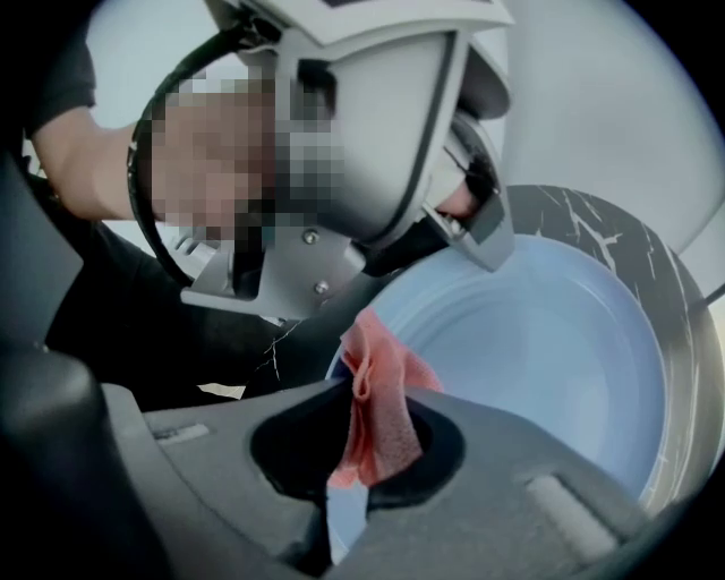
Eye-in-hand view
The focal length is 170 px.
Let me know whether the pink cloth near (383, 414) is farther from the camera than 0.03 metres.
Yes

Please tell me the depth of the spot at pixel (286, 338) as seen from the camera.
0.163 metres

Distance from camera to the spot at pixel (283, 360) minus distance to the spot at pixel (471, 339): what is it?
0.045 metres

I'd like the distance from the camera to the spot at pixel (342, 329).
0.146 metres

Tell me: the spot at pixel (324, 391) or the spot at pixel (462, 419), which is nearer the camera?
The spot at pixel (462, 419)

